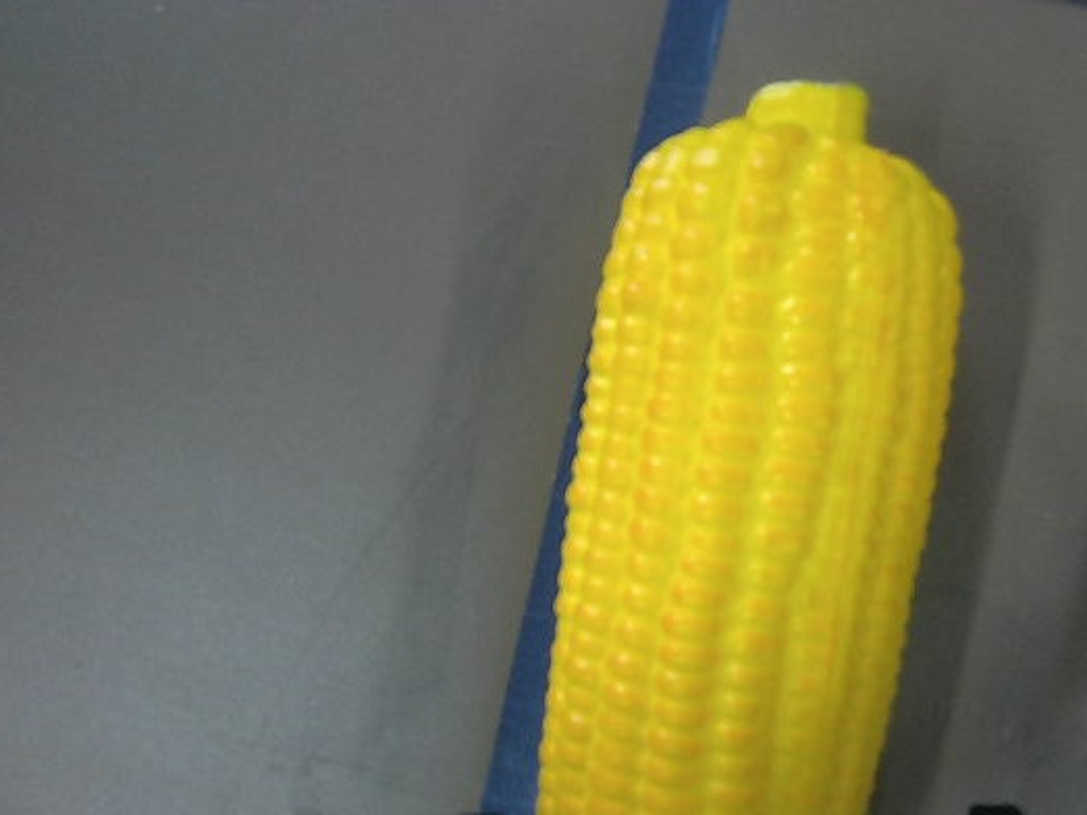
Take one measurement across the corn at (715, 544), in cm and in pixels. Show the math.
Actual size ≈ 4.7 cm
Opposite edges: (568, 522), (913, 575)
Apparent size = √((913 - 568)² + (575 - 522)²) = 349 px
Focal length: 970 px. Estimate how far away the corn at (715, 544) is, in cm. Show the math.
Depth = focal length · actual size / apparent size = 970 · 4.7 / 349 = 13.1 cm
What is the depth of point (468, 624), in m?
0.167
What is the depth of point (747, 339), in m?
0.120
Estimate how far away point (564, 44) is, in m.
0.162
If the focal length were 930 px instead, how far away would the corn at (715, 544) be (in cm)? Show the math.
Depth = focal length · actual size / apparent size = 930 · 4.7 / 349 = 12.5 cm
